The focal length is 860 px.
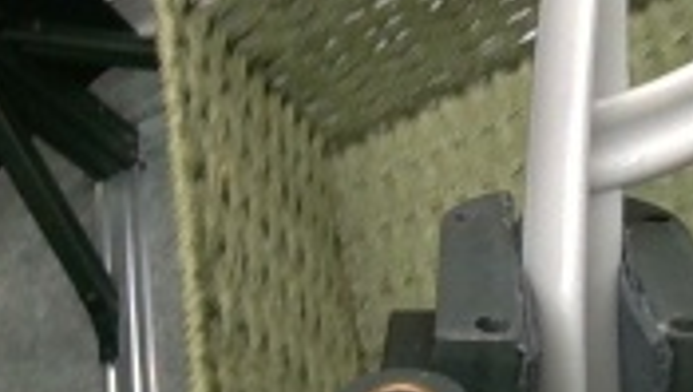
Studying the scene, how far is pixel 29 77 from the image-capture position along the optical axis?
1246 mm

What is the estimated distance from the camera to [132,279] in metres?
1.24

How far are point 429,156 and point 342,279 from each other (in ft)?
0.22

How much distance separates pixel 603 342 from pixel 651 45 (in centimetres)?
28.3

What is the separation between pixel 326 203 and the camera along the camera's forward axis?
363mm

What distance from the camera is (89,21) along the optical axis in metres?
1.30

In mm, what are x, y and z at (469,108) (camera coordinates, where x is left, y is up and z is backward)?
(-54, 38, -370)

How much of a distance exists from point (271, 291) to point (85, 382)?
96.9 centimetres

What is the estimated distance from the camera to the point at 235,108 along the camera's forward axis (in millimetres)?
319

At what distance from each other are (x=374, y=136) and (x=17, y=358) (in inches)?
39.34

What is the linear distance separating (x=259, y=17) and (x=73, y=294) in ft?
3.30

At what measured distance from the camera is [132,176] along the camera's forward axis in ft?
4.43

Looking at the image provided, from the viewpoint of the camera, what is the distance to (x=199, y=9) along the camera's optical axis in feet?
1.08

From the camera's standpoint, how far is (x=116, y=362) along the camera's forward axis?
3.856ft

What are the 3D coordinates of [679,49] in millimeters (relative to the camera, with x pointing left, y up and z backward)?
(-134, 59, -334)

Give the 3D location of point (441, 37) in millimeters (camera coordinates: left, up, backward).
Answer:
(-41, 67, -366)

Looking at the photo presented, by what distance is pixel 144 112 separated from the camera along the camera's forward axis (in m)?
1.43
